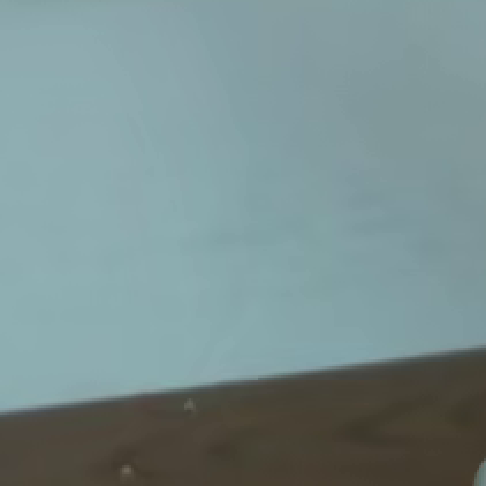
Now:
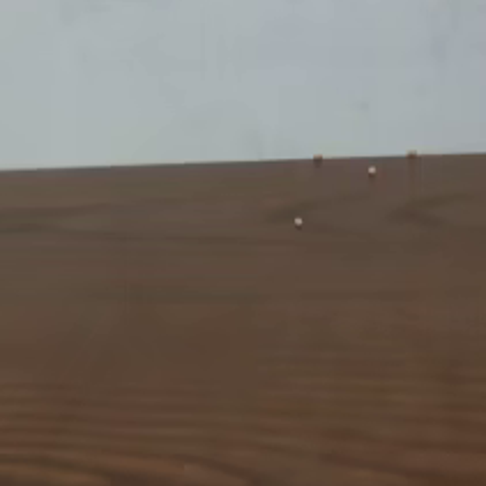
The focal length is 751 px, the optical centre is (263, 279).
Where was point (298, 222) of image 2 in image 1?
[126, 470]
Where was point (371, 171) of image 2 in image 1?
[189, 406]
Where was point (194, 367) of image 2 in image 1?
out of view
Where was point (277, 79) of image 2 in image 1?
[99, 332]
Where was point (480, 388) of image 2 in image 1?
out of view
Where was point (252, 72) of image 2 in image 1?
[76, 329]
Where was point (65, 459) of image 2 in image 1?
out of view
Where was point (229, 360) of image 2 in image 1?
out of view
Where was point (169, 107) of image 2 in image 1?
[2, 363]
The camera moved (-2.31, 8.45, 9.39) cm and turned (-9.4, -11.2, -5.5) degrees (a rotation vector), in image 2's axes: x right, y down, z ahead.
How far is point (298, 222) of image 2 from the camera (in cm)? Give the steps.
Match in image 1: (126, 470)
Lens distortion: small
Corrected for the turn = (126, 470) rotated by (9.4, 11.2, 5.5) degrees = (265, 334)
Shift in y = 334 - 222 = 112 px
Pixels from centre = 334 - 279 = 55 px
Depth = (focal length * move down - pixels from centre * move ahead) / shift = (751 * 8.45 - 55 * 9.39) / 112 = (6345.95 - 516.45) / 112 = 5829.5 / 112 = 52.0 cm
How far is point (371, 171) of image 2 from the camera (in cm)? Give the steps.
Match in image 1: (189, 406)
Lens distortion: small
Corrected for the turn = (189, 406) rotated by (9.4, 11.2, 5.5) degrees = (331, 281)
Shift in y = 281 - 171 = 110 px
Pixels from centre = 281 - 279 = 2 px
Depth = (focal length * move down - pixels from centre * move ahead) / shift = (751 * 8.45 - 2 * 9.39) / 110 = (6345.95 - 18.78) / 110 = 6327.17 / 110 = 57.5 cm
